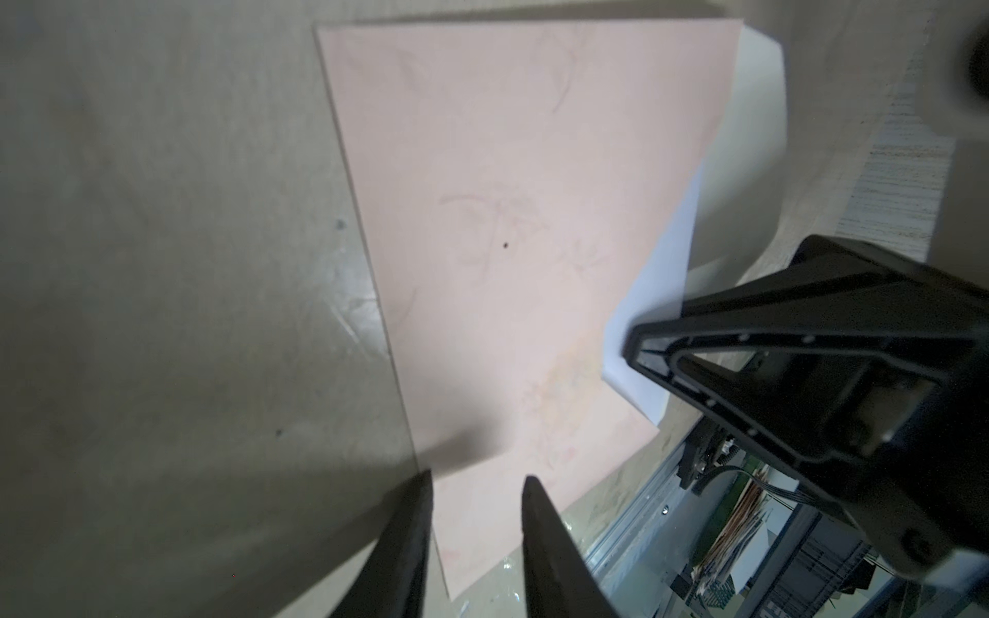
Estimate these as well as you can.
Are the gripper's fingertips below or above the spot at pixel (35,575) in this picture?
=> The gripper's fingertips appear above the spot at pixel (35,575) in the picture.
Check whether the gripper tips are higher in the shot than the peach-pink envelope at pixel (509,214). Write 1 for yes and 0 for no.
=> 0.
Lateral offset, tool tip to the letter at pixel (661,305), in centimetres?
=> Looks like 7.2 cm to the right.
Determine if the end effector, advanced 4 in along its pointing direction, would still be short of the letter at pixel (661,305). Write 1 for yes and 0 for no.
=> 0
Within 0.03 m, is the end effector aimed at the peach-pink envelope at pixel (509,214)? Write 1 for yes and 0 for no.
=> 0
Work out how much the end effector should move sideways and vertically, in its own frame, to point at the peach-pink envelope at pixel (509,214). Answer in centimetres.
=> It's 0.8 cm to the right and 6.9 cm up.
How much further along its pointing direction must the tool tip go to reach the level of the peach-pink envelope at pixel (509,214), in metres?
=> I'd say 0.014 m.
